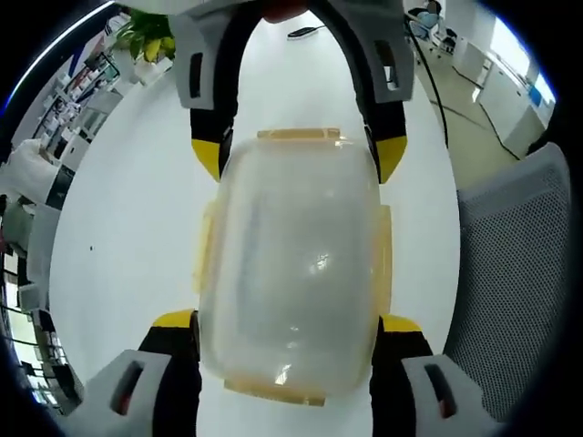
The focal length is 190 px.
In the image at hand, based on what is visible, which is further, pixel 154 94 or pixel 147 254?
pixel 154 94

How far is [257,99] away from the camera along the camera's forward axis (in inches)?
10.24

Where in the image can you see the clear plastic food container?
(291, 263)

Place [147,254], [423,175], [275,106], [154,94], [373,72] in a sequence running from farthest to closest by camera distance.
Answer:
[154,94]
[275,106]
[147,254]
[423,175]
[373,72]

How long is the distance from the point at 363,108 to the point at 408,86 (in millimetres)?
29

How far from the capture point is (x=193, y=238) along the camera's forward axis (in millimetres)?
202

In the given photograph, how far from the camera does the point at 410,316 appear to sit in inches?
5.59

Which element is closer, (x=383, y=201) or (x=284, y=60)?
(x=383, y=201)

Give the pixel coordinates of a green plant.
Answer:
(150, 37)

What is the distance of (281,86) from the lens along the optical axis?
26.4 cm

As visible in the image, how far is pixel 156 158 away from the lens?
0.866ft

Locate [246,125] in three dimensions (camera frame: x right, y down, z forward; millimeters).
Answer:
(-60, -142, 243)

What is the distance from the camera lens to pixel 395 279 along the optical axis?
0.510 ft

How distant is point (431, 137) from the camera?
0.194 m

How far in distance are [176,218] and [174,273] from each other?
6.9 cm

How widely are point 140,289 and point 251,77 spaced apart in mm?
409

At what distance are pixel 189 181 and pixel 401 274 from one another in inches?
10.69

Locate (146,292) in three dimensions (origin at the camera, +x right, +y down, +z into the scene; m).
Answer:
(-0.188, 0.089, 0.192)

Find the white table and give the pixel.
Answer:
(118, 228)

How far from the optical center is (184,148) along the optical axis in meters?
0.254
